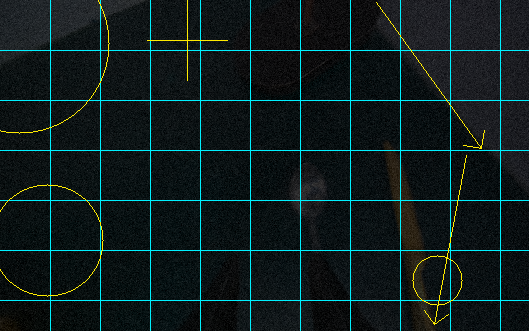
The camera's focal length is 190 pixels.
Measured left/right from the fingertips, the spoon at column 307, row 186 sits 4.9cm right.
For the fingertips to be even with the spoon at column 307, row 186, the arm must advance 12.4cm.
